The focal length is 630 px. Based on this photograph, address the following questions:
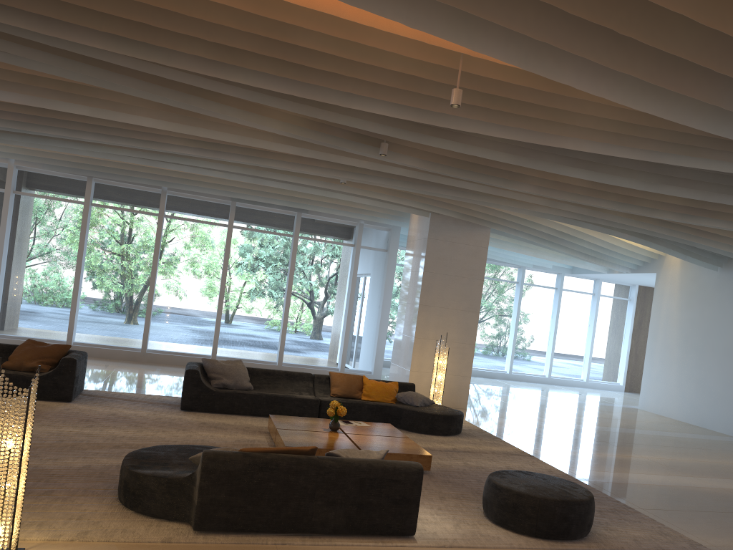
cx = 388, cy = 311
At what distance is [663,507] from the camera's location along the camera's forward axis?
689 centimetres

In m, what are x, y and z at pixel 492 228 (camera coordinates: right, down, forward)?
(1.99, -1.60, 12.13)

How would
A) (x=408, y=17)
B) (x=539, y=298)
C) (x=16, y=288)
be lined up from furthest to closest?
(x=539, y=298)
(x=16, y=288)
(x=408, y=17)

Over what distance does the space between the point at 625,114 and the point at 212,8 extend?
3.71 meters

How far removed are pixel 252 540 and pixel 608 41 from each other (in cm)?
423

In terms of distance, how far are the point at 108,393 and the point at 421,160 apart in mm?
5493

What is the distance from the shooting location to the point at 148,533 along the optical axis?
4359 millimetres

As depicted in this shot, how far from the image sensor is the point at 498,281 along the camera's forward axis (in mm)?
19453

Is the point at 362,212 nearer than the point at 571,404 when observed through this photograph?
Yes

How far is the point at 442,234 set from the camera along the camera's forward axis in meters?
11.9

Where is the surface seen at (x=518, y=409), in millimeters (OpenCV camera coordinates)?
(2679, 2023, 13068)

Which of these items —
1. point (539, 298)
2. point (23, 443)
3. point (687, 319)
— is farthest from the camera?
point (539, 298)

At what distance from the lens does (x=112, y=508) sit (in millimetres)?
4730

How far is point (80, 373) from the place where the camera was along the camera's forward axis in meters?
8.44

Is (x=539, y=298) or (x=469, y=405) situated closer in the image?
(x=469, y=405)

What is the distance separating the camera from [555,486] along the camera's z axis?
223 inches

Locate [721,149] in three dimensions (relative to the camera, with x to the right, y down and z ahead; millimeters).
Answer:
(3176, -1549, 6061)

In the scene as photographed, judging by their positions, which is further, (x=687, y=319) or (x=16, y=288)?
(x=687, y=319)

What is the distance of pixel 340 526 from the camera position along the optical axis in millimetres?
4718

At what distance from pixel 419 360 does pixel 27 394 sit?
8556 millimetres

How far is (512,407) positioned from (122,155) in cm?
883

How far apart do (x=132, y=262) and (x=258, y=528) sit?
970 centimetres

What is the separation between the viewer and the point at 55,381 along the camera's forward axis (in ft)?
26.4
